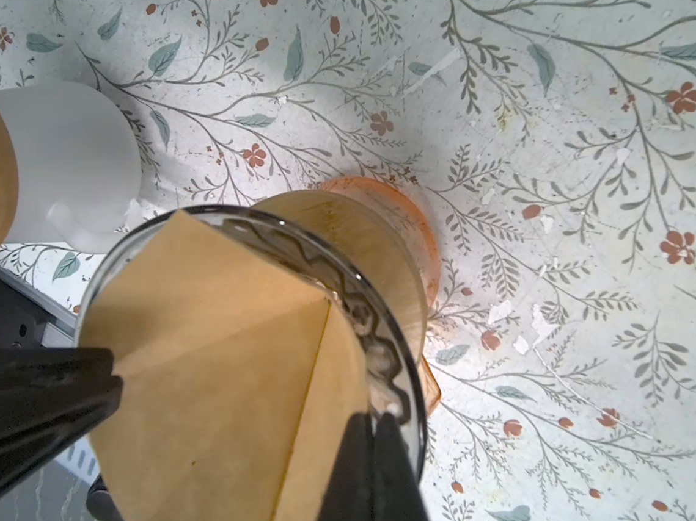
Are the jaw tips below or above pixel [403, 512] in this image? above
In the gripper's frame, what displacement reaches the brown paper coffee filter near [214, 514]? left: 4.8 cm, down: 4.8 cm and forward: 1.0 cm
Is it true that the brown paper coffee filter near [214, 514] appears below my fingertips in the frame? yes
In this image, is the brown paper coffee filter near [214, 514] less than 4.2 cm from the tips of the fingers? no
